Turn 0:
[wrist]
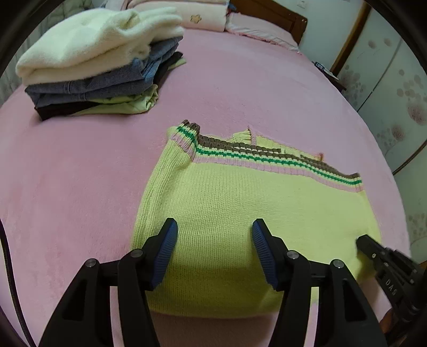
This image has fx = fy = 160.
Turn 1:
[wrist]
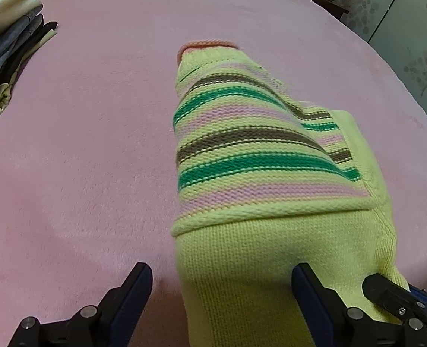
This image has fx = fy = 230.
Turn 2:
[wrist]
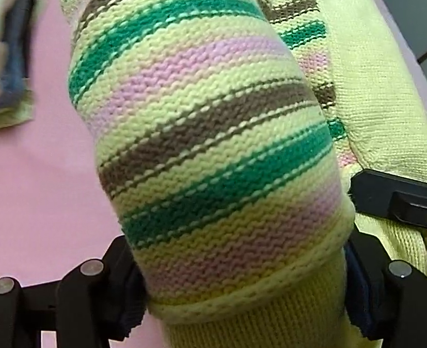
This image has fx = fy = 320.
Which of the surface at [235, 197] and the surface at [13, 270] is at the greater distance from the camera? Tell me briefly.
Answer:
The surface at [13, 270], by depth.
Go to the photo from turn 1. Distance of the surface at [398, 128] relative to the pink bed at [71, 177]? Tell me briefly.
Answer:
Roughly 34.4 centimeters.
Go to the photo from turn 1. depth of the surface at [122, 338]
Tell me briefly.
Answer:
I'd say 6.1 centimeters.
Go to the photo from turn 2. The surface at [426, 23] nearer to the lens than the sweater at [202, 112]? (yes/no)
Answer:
No
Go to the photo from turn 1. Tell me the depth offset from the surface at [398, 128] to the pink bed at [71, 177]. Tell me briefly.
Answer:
Roughly -10.1 centimeters.
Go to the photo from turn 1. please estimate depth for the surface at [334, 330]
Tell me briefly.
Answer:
I'd say 5.4 centimeters.
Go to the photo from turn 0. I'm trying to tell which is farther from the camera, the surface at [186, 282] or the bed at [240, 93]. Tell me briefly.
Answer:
The bed at [240, 93], it's more distant.
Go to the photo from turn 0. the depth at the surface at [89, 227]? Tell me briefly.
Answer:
It's 10.0 centimeters away.
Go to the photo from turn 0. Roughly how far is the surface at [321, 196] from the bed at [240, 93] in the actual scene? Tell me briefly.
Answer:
The distance is about 20.4 centimeters.
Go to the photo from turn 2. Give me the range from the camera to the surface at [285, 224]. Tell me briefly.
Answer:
The depth is 6.6 centimeters.
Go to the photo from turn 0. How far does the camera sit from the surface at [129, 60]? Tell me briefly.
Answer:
14.0 centimeters, roughly.
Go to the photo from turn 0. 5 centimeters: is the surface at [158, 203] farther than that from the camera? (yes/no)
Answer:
Yes
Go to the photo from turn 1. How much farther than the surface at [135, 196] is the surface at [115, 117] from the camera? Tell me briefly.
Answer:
Something like 3.2 centimeters.
